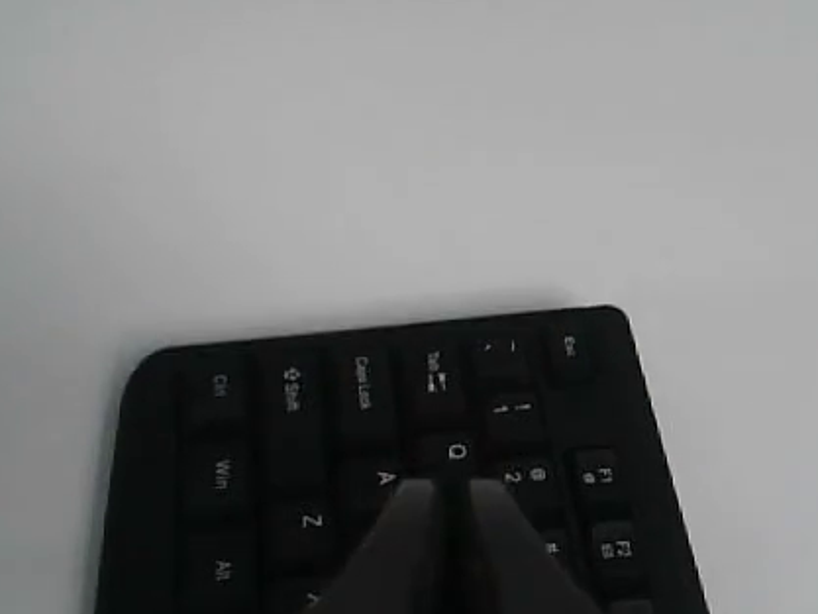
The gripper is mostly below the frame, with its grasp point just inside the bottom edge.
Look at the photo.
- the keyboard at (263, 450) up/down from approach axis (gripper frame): Down 4.1 centimetres.
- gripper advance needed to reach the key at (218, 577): 9.4 centimetres.
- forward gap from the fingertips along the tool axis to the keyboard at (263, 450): 11.9 centimetres.
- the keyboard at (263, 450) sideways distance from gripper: Left 4.5 centimetres.
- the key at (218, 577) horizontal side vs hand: Left.
